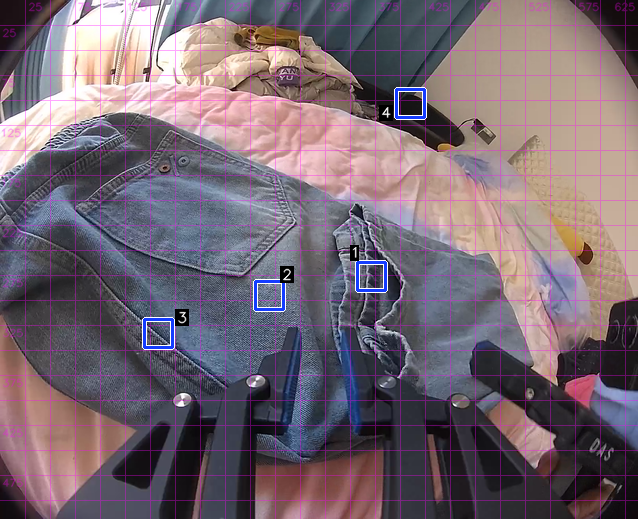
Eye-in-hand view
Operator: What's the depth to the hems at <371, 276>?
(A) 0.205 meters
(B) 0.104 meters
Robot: (A)
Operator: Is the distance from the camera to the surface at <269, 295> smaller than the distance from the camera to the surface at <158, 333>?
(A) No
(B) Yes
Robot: (A)
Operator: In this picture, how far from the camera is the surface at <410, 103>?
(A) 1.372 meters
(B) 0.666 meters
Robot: (A)
